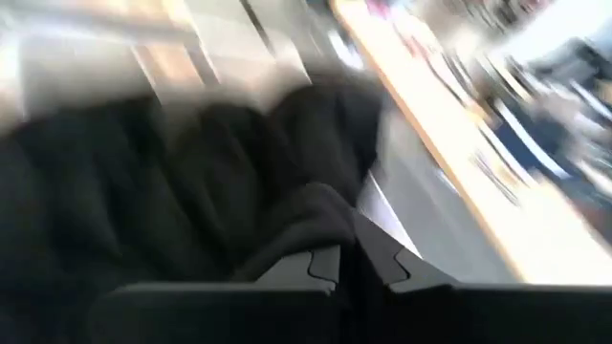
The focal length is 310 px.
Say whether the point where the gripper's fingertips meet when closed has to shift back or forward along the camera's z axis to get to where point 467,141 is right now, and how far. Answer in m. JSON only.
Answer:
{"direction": "forward", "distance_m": 0.841}

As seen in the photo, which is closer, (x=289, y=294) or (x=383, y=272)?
(x=289, y=294)

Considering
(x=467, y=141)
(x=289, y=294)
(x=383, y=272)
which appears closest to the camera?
(x=289, y=294)

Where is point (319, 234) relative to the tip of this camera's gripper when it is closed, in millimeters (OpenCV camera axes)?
(-7, -3, -31)

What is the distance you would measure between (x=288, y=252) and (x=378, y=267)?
2.0 cm

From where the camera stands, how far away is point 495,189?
89.3 cm

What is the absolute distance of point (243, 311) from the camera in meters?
0.04

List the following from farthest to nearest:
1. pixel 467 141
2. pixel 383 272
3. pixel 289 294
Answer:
pixel 467 141
pixel 383 272
pixel 289 294

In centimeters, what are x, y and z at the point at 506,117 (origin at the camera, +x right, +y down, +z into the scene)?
(64.1, -18.0, 98.4)

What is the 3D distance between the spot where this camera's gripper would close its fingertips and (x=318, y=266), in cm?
4.6

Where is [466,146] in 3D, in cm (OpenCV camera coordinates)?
(48.2, -8.0, 92.9)

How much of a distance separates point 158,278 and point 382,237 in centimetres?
13.3

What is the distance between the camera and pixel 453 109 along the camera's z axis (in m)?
1.03

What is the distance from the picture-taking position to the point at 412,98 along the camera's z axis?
0.88 metres

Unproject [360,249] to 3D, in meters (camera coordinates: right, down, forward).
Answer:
(0.013, 0.018, 0.074)

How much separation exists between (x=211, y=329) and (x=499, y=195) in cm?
102.4

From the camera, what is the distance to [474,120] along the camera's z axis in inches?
41.66

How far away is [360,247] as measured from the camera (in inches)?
2.95

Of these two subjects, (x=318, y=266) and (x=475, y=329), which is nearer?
(x=475, y=329)

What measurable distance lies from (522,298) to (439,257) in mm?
1841

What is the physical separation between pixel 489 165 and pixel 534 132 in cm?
17.4

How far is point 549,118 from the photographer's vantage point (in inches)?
37.32

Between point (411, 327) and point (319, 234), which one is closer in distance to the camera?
point (411, 327)

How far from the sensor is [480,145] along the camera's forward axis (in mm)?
1003

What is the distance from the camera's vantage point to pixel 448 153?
84.4 centimetres

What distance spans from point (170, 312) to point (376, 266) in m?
0.04

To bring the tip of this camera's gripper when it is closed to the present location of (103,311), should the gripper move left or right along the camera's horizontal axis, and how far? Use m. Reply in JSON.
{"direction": "left", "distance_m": 0.034}
